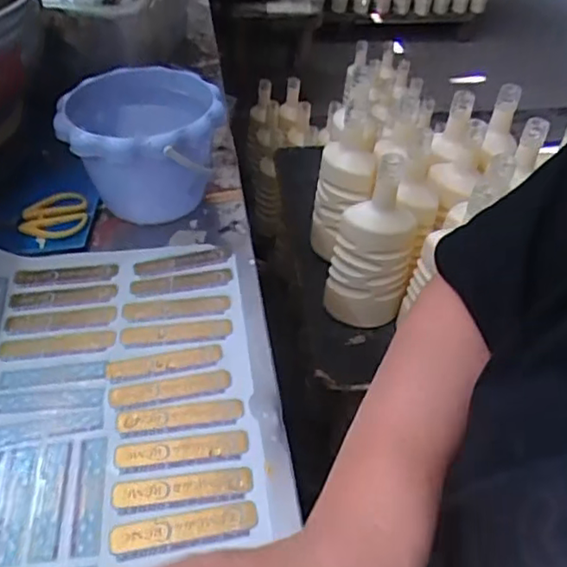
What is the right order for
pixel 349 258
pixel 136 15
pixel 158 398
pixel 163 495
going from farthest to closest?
pixel 349 258, pixel 136 15, pixel 158 398, pixel 163 495

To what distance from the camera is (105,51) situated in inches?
28.67

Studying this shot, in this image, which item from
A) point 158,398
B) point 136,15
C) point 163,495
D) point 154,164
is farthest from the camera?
point 136,15

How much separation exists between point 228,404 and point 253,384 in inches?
1.00

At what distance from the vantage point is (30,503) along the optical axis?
1.313 feet

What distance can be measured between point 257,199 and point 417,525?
1.263m

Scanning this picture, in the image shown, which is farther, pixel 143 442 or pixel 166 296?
pixel 166 296

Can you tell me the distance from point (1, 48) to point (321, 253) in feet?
1.831

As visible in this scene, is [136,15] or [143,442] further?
[136,15]

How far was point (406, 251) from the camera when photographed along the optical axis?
0.782 metres

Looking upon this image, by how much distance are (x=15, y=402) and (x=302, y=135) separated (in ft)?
4.090

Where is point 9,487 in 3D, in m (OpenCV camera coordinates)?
(-0.185, 0.137, 0.408)

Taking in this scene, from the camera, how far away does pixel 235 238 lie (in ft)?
1.995

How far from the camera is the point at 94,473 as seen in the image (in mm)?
419

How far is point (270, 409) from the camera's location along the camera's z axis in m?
0.459

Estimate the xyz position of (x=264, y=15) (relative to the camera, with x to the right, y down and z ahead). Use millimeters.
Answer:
(-72, -997, 2251)

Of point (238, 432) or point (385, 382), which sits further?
point (238, 432)

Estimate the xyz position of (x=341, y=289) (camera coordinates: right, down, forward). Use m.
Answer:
(0.081, 0.008, 0.840)

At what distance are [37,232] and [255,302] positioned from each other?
0.230 m

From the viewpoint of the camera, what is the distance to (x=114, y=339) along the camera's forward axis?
1.673 feet

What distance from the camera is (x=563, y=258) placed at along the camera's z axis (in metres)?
0.267

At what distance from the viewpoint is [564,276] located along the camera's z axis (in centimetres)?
26.2

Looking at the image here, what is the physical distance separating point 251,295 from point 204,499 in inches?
7.98
